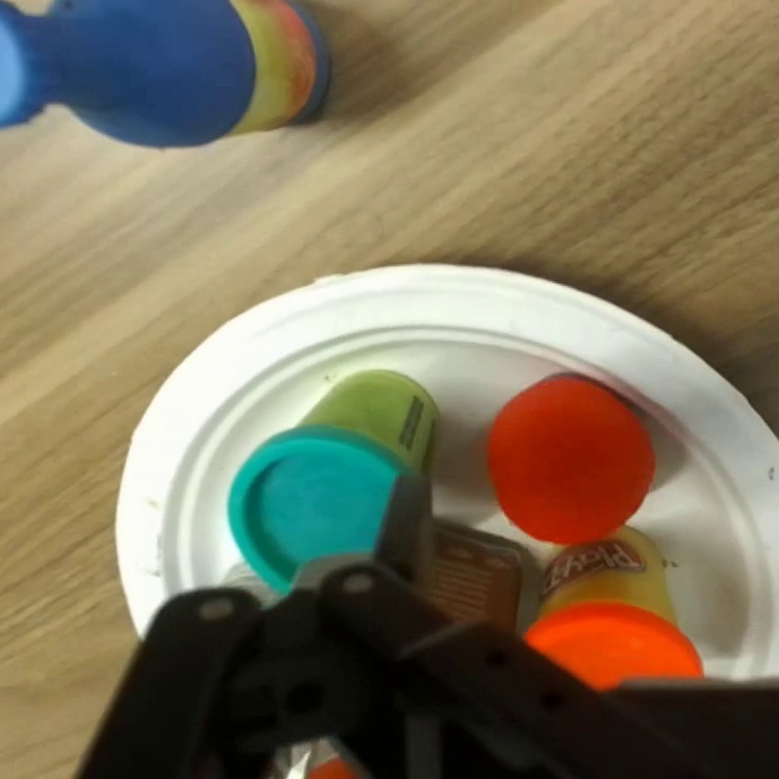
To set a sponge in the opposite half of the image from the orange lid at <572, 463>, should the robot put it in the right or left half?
Left.
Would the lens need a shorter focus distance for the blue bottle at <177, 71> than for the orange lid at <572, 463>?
Yes.
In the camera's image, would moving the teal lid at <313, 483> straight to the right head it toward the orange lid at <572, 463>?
Yes.
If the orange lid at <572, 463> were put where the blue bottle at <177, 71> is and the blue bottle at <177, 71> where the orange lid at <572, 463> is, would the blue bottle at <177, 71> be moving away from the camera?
Yes.
